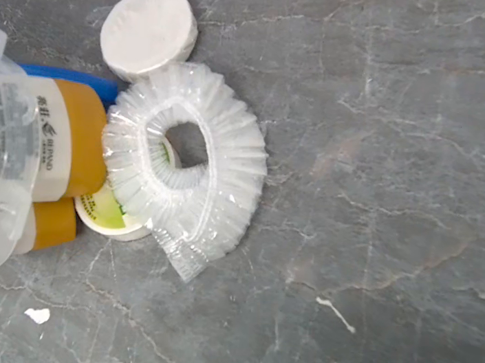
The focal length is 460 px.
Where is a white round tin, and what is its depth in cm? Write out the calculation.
Location: (147, 31)
Endpoints: (101, 50), (193, 12)
Size in the image = √((193 - 101)² + (50 - 12)²) = 100 px
True size ≈ 4.4 cm
Distance from the camera = focal length × true size / size in the image = 460 × 4.4 / 100 = 20.2 cm
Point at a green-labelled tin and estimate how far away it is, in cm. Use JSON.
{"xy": [106, 208], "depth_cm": 17.8}
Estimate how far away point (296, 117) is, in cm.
18.3
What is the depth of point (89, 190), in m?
0.172
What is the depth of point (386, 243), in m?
0.158
